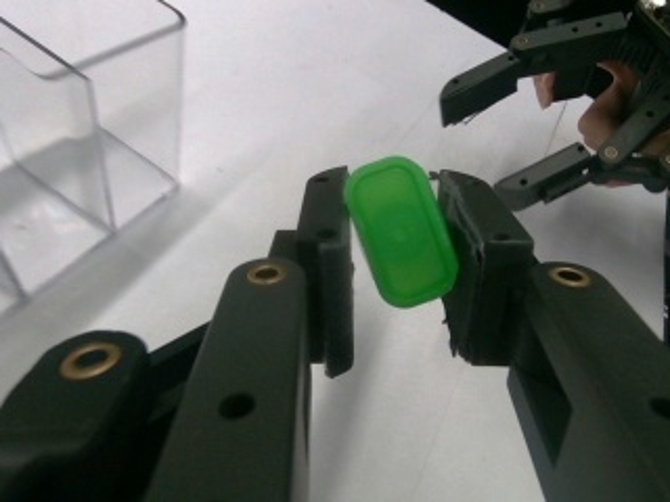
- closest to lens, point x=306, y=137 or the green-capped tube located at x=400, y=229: The green-capped tube located at x=400, y=229.
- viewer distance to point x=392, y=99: 32.2cm.
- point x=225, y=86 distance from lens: 27.9cm.
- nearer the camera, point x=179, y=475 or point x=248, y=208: Point x=179, y=475.
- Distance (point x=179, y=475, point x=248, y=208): 19.2cm.
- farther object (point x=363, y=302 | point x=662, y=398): Point x=363, y=302.
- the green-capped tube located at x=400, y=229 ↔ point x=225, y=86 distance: 22.2cm.
